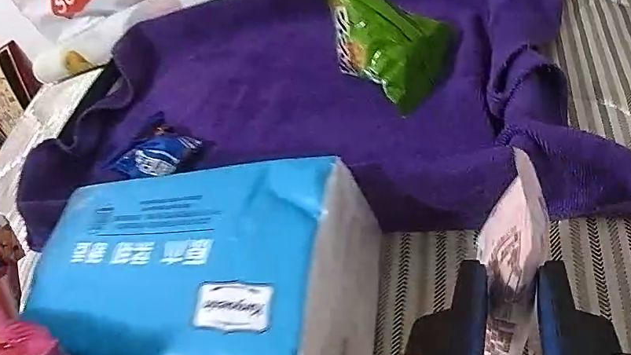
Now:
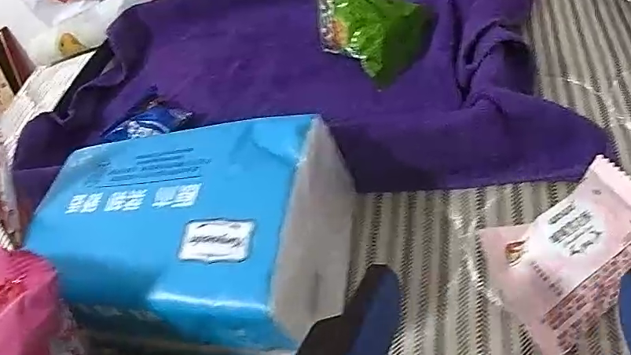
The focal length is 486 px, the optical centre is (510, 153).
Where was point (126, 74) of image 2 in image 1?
[133, 96]
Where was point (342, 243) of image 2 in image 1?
[369, 298]
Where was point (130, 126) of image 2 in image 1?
[137, 156]
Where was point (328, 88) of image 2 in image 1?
[348, 117]
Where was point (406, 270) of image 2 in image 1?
hidden
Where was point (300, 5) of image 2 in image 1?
[314, 22]
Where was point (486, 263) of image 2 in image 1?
hidden
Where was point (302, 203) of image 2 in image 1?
[326, 262]
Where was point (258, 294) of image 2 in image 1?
out of view
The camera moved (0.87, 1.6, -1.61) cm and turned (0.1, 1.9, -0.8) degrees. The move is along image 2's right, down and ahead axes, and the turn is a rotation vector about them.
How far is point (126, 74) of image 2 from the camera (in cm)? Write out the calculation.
In image 1: (133, 96)
Lens distortion: too large to triangulate
Estimated depth: about 30.1 cm
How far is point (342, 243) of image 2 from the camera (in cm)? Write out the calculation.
In image 1: (369, 298)
Lens distortion: too large to triangulate
Estimated depth: about 19.0 cm
